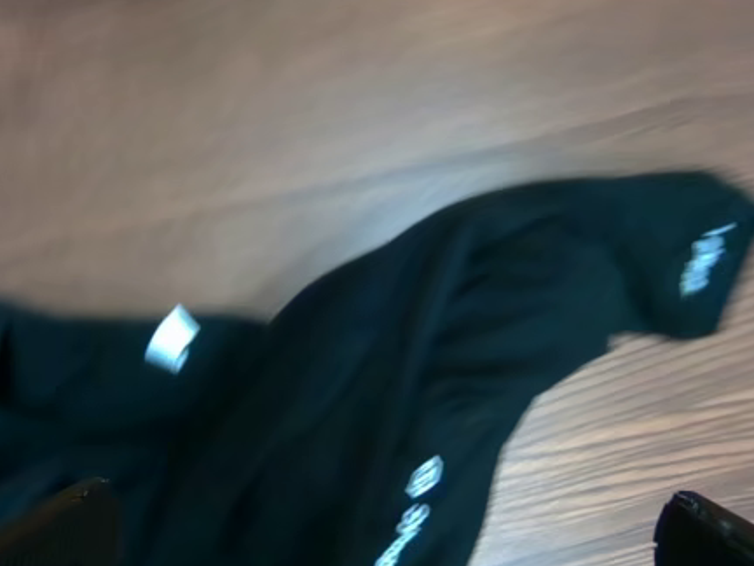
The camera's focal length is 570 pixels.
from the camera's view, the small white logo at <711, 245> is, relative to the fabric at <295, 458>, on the right.
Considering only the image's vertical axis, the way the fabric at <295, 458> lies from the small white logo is down.
